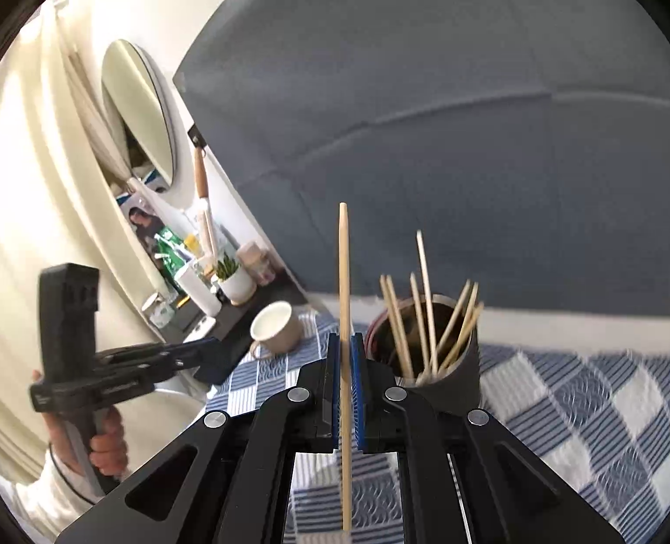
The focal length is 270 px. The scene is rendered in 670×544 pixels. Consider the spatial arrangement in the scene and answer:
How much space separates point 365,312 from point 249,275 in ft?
0.967

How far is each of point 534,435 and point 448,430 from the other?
290mm

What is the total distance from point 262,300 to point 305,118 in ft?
1.430

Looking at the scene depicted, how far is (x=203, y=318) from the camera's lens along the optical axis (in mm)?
660

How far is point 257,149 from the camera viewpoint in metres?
0.425

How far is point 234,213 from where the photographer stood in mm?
630

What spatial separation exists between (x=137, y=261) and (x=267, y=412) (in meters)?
1.183

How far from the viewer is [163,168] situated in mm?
935

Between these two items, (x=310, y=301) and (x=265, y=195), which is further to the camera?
(x=310, y=301)

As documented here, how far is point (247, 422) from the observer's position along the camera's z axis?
6.5 cm

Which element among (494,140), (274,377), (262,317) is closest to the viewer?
(494,140)

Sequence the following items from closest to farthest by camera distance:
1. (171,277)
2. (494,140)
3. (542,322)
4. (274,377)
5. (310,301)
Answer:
(494,140)
(542,322)
(274,377)
(310,301)
(171,277)

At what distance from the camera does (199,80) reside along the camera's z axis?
0.366 metres

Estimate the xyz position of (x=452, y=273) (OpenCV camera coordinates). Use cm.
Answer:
(17.6, 0.2, 37.8)

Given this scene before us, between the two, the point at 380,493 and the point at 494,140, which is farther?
the point at 380,493

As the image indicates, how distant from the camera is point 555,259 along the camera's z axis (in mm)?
253

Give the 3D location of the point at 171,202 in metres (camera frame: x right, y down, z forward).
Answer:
(-0.568, -0.243, 0.791)

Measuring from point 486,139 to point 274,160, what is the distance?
33.1 cm

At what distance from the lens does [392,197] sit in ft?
1.136

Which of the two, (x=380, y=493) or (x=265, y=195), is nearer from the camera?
(x=380, y=493)

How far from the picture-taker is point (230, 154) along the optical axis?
47.5cm

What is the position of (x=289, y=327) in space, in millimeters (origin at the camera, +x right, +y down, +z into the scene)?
(-87, 106, 500)

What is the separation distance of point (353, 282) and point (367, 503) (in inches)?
15.81
